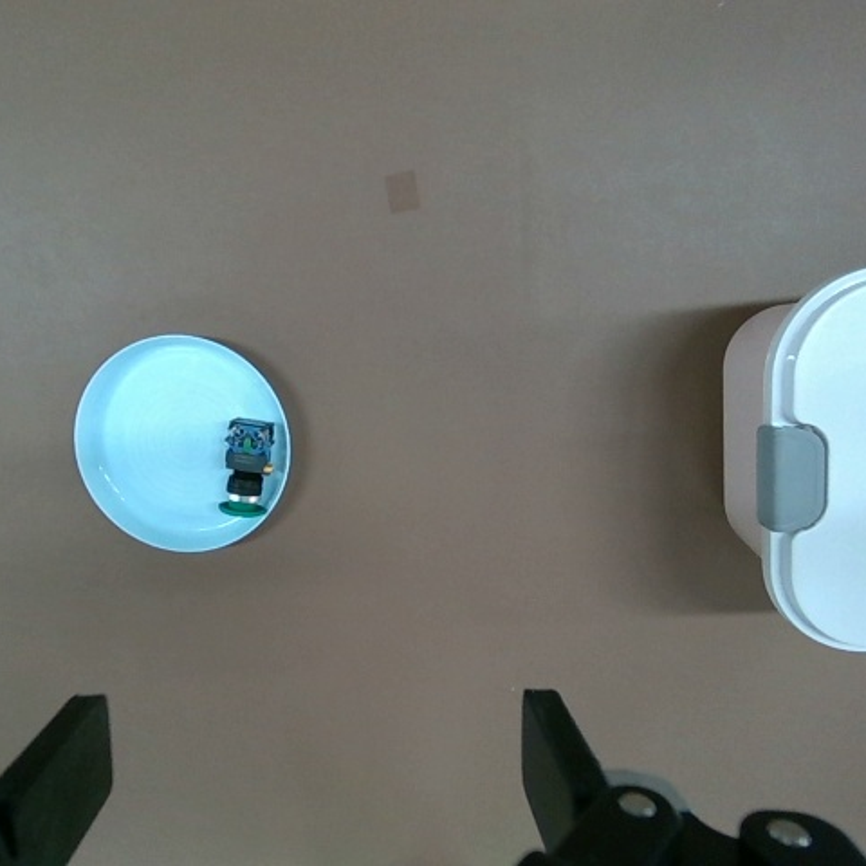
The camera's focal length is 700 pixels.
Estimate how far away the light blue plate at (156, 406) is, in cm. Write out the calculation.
True span ≈ 18.4 cm
Opposite edges: (182, 336), (182, 551)
Apparent span = 551 − 336 = 215 px
Distance from the camera = focal length × true span ÷ apparent span = 700 × 18.4 ÷ 215 = 59.9 cm
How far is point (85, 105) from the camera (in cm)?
56.2
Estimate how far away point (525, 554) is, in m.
0.597
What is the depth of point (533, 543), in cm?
59.5
